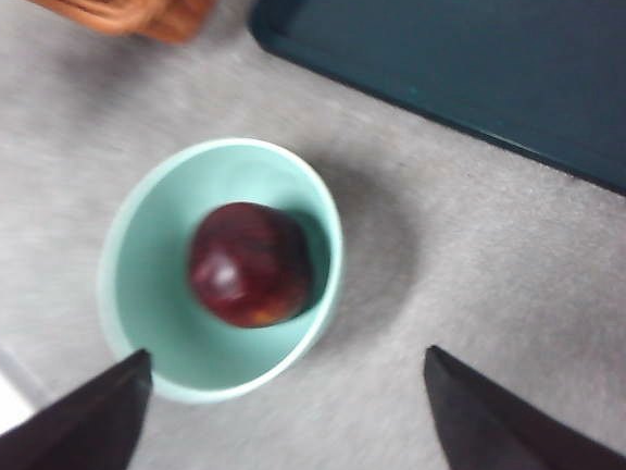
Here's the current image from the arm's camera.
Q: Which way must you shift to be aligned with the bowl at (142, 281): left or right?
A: left
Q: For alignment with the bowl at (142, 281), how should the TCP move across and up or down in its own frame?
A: 2.9 inches to the left, 1.4 inches down
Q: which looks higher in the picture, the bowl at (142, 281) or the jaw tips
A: the bowl at (142, 281)
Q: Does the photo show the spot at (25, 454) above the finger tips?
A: no
